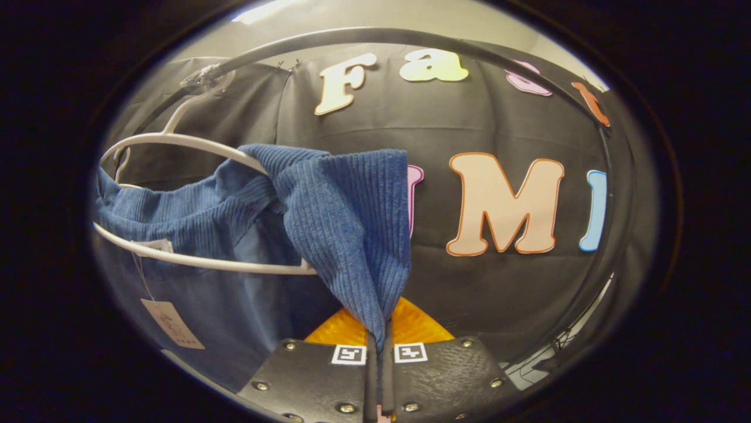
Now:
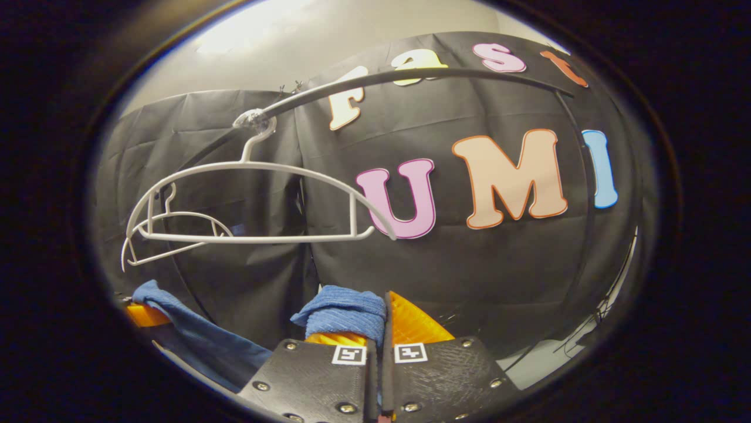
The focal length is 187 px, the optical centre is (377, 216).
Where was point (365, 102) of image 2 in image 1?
[362, 90]
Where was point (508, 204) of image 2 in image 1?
[496, 234]
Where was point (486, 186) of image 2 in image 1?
[478, 210]
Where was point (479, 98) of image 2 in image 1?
[493, 112]
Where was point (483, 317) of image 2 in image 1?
hidden
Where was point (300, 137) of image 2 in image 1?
[281, 117]
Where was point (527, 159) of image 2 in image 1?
[528, 189]
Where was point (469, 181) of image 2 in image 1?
[460, 201]
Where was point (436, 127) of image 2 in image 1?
[436, 133]
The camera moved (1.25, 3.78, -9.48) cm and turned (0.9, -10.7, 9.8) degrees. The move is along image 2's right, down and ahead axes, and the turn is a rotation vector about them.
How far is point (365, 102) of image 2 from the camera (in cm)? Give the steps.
Same point in image 1: (362, 90)
Lens distortion: too large to triangulate
Depth by eye ≈ 66.8 cm
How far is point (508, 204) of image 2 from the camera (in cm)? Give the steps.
Same point in image 1: (496, 234)
Lens distortion: too large to triangulate
Depth by eye ≈ 45.6 cm
